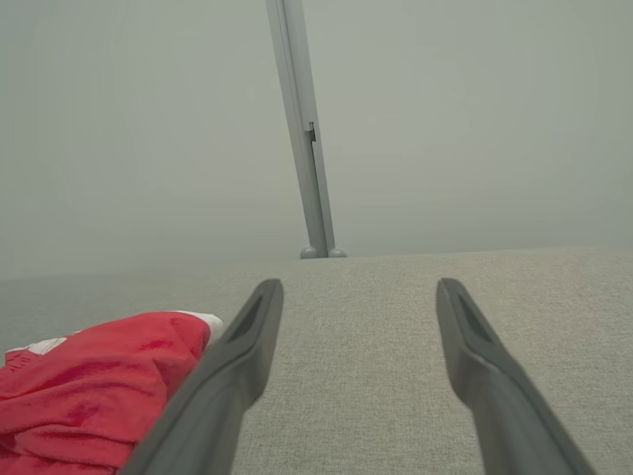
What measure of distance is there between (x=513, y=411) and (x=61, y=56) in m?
0.953

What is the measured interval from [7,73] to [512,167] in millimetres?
1002

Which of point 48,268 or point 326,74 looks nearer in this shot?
point 326,74

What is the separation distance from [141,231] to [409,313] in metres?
0.743

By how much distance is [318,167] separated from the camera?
0.746 m

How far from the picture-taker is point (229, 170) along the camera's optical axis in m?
0.797

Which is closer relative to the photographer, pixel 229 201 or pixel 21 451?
pixel 21 451

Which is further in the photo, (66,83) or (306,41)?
(66,83)

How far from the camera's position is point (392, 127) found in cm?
68.1

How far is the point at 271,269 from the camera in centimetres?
49.2

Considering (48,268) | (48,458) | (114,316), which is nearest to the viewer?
(48,458)

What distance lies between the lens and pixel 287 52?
683 mm

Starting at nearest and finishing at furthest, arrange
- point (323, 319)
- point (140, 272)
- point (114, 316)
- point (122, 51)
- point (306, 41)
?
1. point (323, 319)
2. point (114, 316)
3. point (140, 272)
4. point (306, 41)
5. point (122, 51)

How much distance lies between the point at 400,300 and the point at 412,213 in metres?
0.398

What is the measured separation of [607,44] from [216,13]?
643 millimetres

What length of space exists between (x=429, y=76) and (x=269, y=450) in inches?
23.99

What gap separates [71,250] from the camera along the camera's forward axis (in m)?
0.966

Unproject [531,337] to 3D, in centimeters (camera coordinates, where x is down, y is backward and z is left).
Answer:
(8.4, -29.5, -17.8)

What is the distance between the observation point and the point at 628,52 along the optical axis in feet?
1.802

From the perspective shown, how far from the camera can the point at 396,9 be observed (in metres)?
0.606

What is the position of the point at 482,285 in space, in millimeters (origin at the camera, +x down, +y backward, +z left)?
(51, -382, -175)

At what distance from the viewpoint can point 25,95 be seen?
0.817 metres

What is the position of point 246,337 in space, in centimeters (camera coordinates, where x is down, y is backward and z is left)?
(2.2, -8.3, 1.5)
